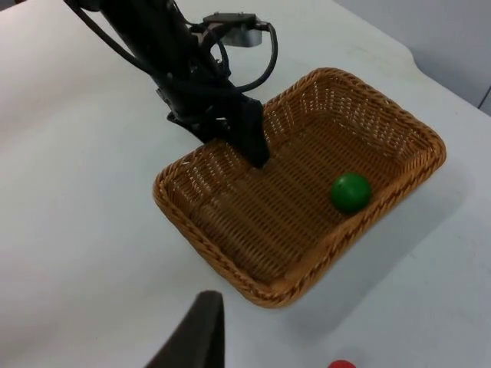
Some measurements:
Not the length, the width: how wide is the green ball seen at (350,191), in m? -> I'd put it at 0.042 m.
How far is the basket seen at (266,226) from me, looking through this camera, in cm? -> The basket seen at (266,226) sits about 52.4 cm away.
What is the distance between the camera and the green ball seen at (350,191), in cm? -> Depth: 50.3 cm.
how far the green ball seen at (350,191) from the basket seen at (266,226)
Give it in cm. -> Looks like 9.9 cm.
